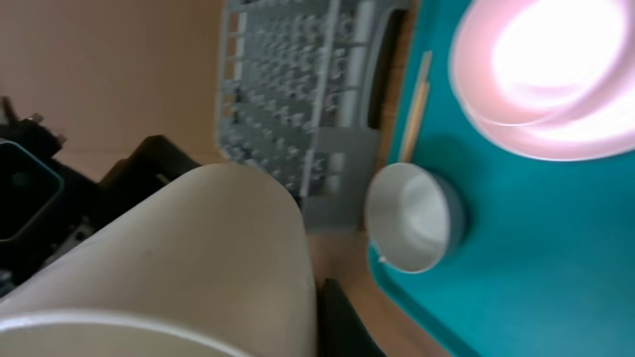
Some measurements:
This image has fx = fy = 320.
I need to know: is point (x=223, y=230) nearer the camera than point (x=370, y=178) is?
Yes
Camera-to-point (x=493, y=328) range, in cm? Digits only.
31.6
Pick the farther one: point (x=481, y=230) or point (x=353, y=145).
point (x=353, y=145)
